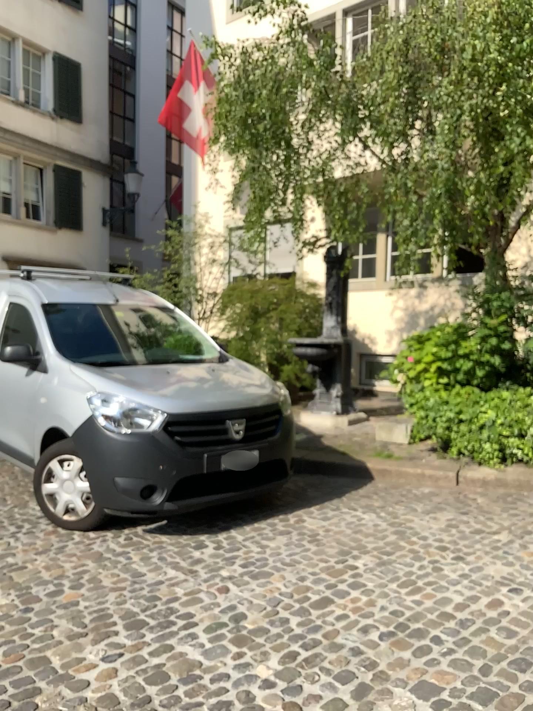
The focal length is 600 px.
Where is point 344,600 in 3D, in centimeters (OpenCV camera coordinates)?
(36, 117, 283)

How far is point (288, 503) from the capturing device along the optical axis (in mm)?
4371

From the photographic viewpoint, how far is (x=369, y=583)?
3.00 meters

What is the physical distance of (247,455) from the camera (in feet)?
13.9

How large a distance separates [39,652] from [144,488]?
1.28 m

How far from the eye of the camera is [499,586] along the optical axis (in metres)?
2.98

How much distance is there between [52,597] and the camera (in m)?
2.88

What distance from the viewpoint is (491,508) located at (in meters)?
4.25

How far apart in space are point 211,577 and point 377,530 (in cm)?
119

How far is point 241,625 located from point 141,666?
1.57 feet

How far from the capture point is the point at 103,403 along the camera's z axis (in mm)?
3727

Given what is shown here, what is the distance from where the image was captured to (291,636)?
2523mm

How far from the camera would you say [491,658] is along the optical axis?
2.35 m

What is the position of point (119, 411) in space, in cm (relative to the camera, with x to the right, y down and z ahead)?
(-94, 36, 376)

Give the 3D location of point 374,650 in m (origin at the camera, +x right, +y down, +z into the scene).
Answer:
(0.43, 1.20, 2.41)
